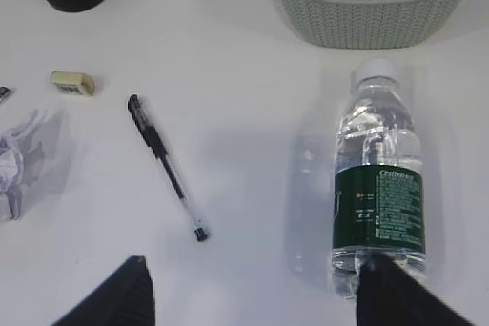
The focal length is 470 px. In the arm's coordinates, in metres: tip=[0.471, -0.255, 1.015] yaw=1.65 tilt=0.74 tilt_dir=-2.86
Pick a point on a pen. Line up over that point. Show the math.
Pen: at (152, 137)
Going straight down, the gripper lands at: (305, 294)
Offset right in the picture ≈ -0.126 m
Offset up in the picture ≈ 0.133 m
Picture right, in the arm's axes = (cos(yaw), sin(yaw)) = (cos(1.65), sin(1.65)) = (-0.079, 0.997)
Picture up, in the arm's axes = (-sin(yaw), cos(yaw)) = (-0.997, -0.079)
Move = offset right * picture right + offset up * picture up = -0.126 * (-0.079, 0.997) + 0.133 * (-0.997, -0.079) = (-0.123, -0.136) m
New position = tip + move = (0.471, -0.255) + (-0.123, -0.136) = (0.348, -0.391) m
Distance to move = sqrt((-0.123)^2 + (-0.136)^2) = 0.183 m
Already lined up (within 0.02 m)? 0.183 >= 0.02, so no
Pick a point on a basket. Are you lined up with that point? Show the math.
Basket: at (361, 4)
Going straight down, the gripper lands at: (305, 294)
Offset right in the picture ≈ 0.053 m
Offset up in the picture ≈ 0.197 m
Picture right, in the arm's axes = (cos(yaw), sin(yaw)) = (cos(1.65), sin(1.65)) = (-0.079, 0.997)
Picture up, in the arm's axes = (-sin(yaw), cos(yaw)) = (-0.997, -0.079)
Move = offset right * picture right + offset up * picture up = 0.053 * (-0.079, 0.997) + 0.197 * (-0.997, -0.079) = (-0.201, 0.037) m
New position = tip + move = (0.471, -0.255) + (-0.201, 0.037) = (0.270, -0.218) m
Distance to move = sqrt((-0.201)^2 + 0.037^2) = 0.204 m
Lined up (within 0.02 m)? 0.204 >= 0.02, so no
